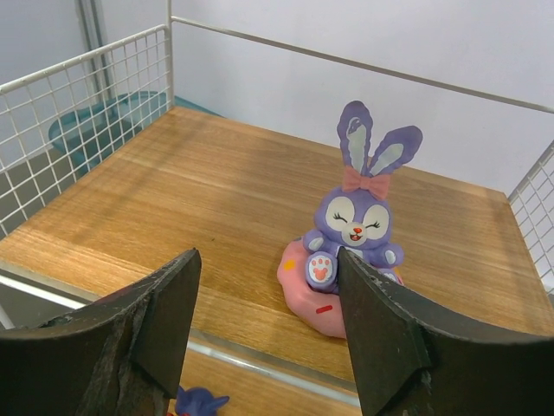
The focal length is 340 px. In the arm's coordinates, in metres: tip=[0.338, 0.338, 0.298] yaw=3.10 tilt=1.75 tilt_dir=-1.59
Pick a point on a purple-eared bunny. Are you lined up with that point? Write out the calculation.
Purple-eared bunny: pixel (352, 218)
Spot straight below the gripper: (260, 298)
Offset right in the image ≈ 0.036 m
Offset up in the image ≈ 0.015 m
Image right, in the arm's axes = (cos(yaw), sin(yaw)) = (cos(3.10), sin(3.10)) = (-0.999, 0.042)
Image up, in the arm's axes = (-sin(yaw), cos(yaw)) = (-0.042, -0.999)
Move = offset right × image right + offset up × image up = 0.036 × (-0.999, 0.042) + 0.015 × (-0.042, -0.999) = (-0.037, -0.013) m
Goal = tip + move = (0.338, 0.338) + (-0.037, -0.013) = (0.301, 0.325) m
Length of the move = √((-0.037)² + (-0.013)²) = 0.039 m
Lined up (within 0.02 m)? 0.039 ≥ 0.02, so no
